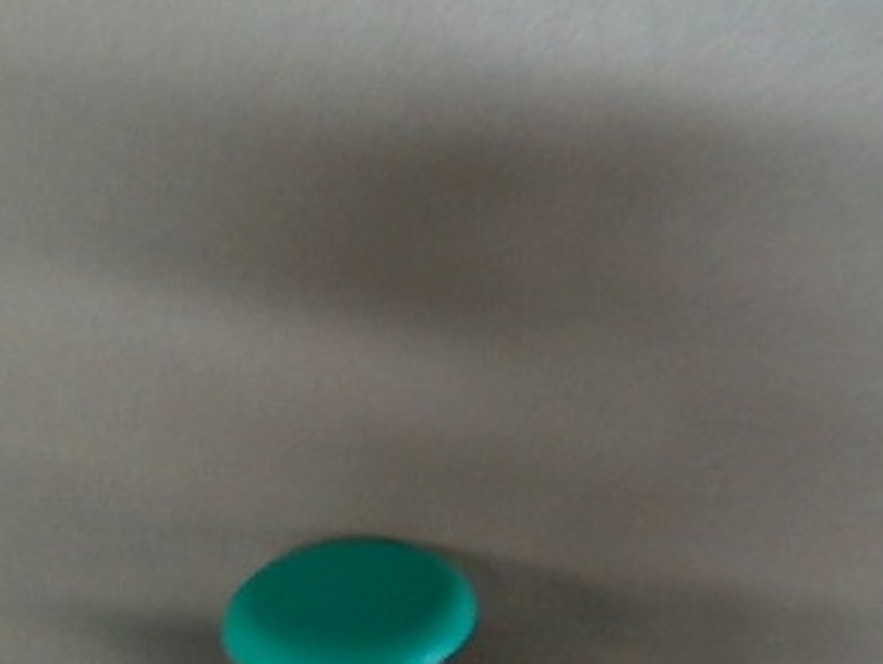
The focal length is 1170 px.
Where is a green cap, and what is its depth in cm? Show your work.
Pixel: (346, 614)
Endpoints: (226, 617), (476, 617)
Apparent size = 476 − 226 = 250 px
Real size ≈ 3.9 cm
Depth = focal length × real size ÷ apparent size = 1170 × 3.9 ÷ 250 = 18.3 cm
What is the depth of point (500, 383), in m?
0.193
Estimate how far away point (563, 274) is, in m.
0.188
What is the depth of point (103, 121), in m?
0.182
